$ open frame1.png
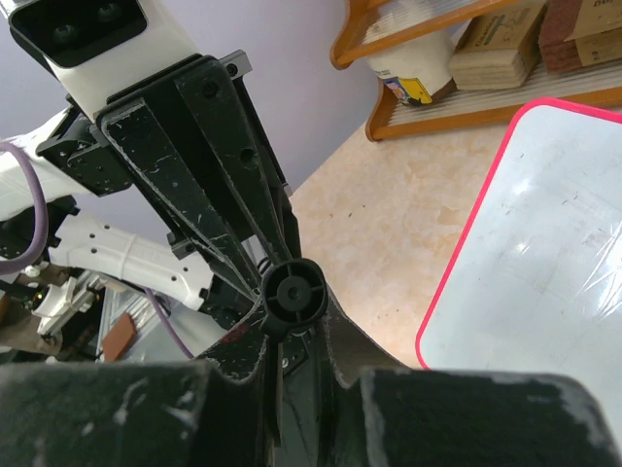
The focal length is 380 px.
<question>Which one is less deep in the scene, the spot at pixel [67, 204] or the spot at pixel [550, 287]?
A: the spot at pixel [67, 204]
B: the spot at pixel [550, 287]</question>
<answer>B</answer>
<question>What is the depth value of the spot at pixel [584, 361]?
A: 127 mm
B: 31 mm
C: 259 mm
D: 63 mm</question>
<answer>C</answer>
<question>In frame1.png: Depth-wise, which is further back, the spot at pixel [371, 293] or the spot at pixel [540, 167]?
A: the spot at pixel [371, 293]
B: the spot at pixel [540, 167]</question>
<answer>A</answer>
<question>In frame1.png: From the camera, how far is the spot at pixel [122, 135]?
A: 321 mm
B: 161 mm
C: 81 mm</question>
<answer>B</answer>
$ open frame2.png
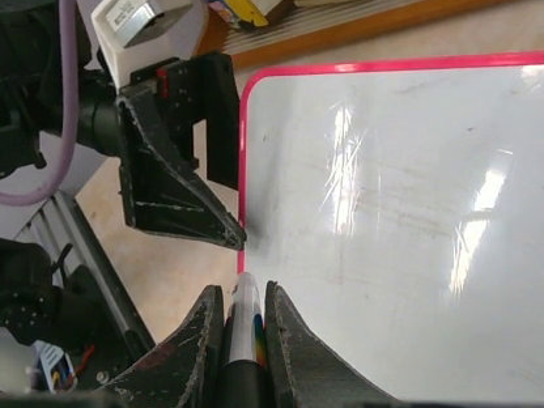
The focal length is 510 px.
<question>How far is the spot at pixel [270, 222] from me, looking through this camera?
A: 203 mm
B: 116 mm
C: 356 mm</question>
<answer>C</answer>
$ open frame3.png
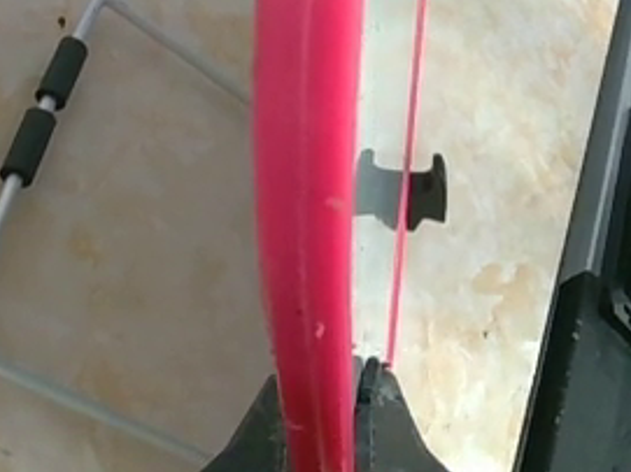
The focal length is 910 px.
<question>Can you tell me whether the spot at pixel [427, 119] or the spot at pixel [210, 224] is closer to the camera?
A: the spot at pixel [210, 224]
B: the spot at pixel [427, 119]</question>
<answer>A</answer>
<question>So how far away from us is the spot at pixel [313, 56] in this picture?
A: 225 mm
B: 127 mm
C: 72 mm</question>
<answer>C</answer>
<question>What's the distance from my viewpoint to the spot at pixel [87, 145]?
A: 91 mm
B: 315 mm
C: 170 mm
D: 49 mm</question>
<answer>B</answer>
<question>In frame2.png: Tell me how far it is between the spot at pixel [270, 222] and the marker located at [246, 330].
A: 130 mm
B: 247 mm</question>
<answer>B</answer>
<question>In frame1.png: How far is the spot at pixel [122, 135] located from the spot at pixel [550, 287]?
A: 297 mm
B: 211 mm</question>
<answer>A</answer>
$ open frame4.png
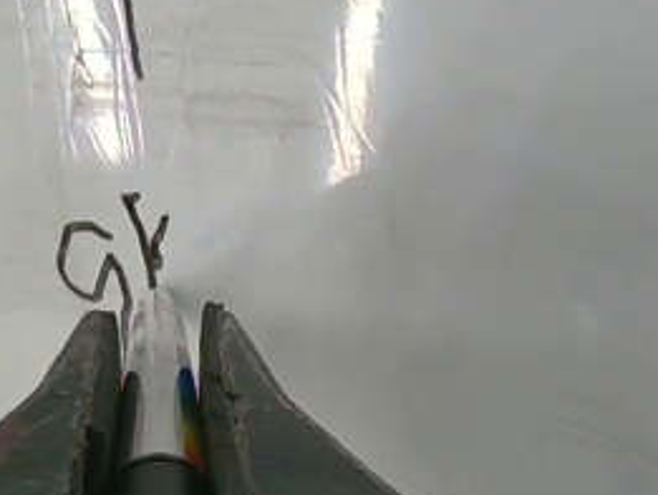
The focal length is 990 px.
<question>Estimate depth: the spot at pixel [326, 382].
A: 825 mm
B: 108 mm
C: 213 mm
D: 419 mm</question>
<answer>C</answer>
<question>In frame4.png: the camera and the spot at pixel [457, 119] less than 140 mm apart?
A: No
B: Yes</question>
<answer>A</answer>
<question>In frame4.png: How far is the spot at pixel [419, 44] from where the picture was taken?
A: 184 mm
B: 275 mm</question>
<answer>A</answer>
